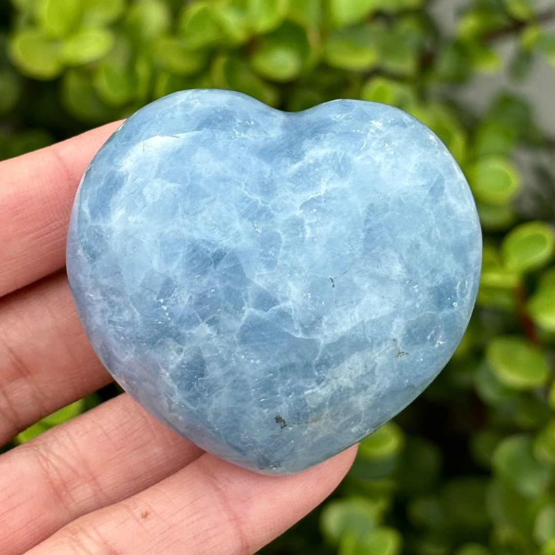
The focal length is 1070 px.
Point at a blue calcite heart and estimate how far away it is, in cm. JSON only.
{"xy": [272, 270], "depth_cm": 16.7}
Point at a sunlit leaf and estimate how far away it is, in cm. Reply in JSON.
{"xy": [517, 362], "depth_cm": 20.3}
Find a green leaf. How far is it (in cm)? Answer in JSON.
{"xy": [242, 79], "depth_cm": 20.1}
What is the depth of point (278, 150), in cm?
17.3
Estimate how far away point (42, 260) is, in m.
0.198
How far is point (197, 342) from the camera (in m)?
0.168
